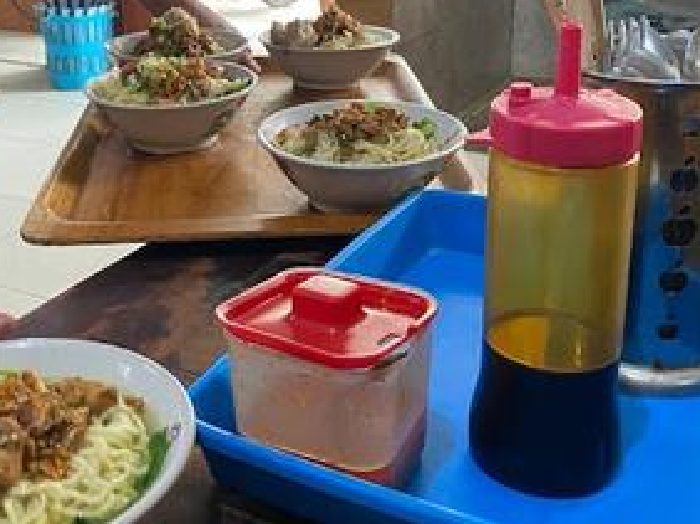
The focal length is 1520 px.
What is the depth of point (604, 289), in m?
0.71
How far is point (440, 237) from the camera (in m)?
1.01
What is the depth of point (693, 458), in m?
0.75
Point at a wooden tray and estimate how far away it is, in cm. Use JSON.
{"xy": [199, 180], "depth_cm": 118.9}
